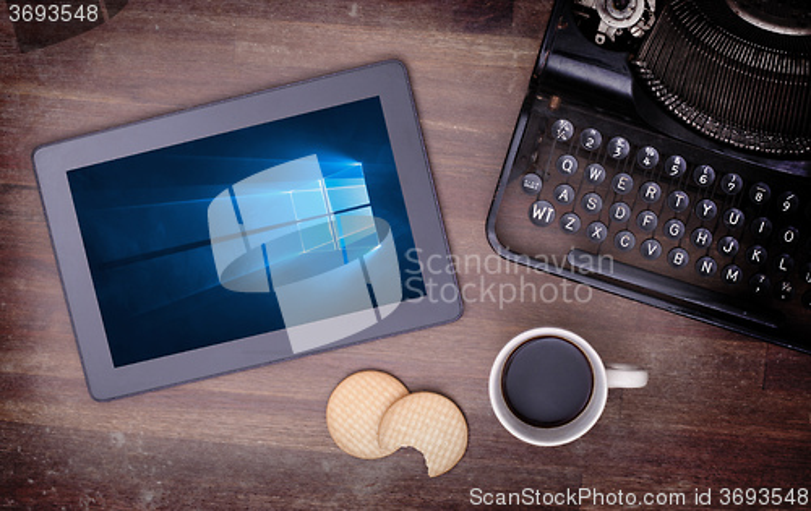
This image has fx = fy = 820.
At what distance from the camera does the white coffee cup appear? -> 53.2 centimetres
Give the true size of the tablet computer along its longest axis. -> 25.8 centimetres
Give the true size of the round biscuit seen at x=427, y=430 along its longest axis. -> 5.9 centimetres
